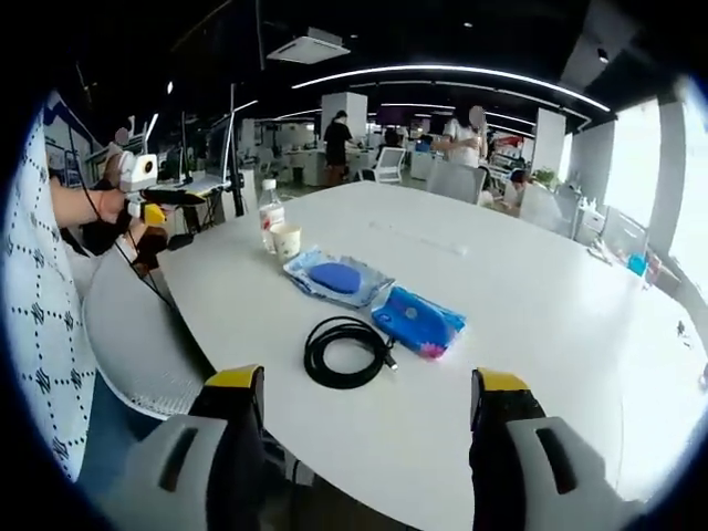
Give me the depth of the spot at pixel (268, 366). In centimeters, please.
28.1
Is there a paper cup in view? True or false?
true
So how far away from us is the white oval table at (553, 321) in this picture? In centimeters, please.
35.8
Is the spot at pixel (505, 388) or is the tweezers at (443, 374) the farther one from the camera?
not found
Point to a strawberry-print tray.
not visible
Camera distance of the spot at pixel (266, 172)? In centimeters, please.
449.2
